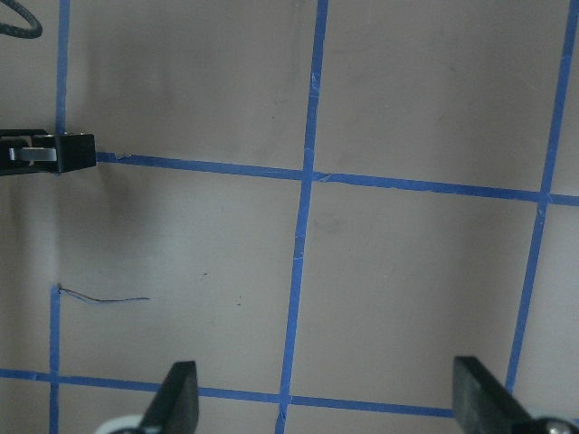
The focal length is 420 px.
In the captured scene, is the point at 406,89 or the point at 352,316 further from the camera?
the point at 352,316

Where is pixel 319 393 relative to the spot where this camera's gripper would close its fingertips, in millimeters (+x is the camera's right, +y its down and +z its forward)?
(19, 132, 292)

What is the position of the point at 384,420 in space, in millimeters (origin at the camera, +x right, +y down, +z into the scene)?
(100, 221, 456)

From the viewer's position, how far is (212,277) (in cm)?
43.4

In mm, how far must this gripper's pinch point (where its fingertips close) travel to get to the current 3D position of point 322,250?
271

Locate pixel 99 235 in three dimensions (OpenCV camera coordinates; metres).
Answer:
(-0.194, 0.019, 0.427)

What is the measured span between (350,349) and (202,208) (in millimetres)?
214

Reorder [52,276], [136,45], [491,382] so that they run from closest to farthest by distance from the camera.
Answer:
[491,382]
[136,45]
[52,276]

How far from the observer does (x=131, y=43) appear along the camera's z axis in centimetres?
40.0

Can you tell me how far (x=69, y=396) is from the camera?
17.82 inches

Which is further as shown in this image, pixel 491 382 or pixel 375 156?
pixel 375 156

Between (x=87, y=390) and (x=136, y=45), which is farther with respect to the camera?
(x=87, y=390)

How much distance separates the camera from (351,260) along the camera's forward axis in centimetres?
43.1

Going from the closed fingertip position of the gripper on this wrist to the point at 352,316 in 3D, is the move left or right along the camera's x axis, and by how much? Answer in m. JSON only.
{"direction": "right", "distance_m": 0.052}

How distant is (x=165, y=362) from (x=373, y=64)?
0.371 m

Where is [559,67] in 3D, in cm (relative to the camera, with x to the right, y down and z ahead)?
(25.8, -14.4, 40.3)

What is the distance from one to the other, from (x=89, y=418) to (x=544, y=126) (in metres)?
0.562

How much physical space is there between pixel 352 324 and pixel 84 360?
28.7 cm

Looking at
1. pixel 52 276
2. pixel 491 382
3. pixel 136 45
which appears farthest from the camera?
pixel 52 276

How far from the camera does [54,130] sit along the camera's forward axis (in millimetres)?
412

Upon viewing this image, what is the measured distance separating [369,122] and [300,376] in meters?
0.274

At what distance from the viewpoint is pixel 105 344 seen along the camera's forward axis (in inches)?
17.49

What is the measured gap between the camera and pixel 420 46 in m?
0.400

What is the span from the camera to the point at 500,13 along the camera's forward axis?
1.299ft

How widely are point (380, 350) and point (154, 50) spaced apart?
37.8cm

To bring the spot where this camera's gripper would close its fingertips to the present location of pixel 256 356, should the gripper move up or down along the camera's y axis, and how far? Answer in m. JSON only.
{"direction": "down", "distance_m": 0.090}

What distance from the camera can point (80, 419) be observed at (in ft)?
1.499
